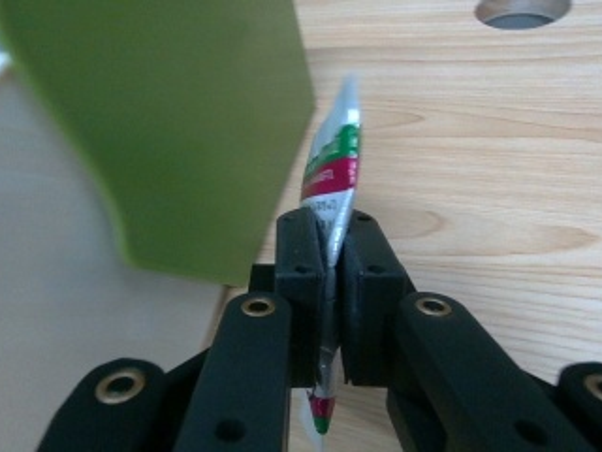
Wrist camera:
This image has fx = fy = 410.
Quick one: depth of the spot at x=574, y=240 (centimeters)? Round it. Approximately 15 centimeters.
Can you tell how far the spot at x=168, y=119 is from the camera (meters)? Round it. That's 0.11 meters.
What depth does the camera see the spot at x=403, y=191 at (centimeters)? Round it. Maybe 18 centimeters.
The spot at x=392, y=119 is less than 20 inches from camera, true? yes
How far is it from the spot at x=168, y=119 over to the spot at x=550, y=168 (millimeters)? About 153 millimeters, straight-line.
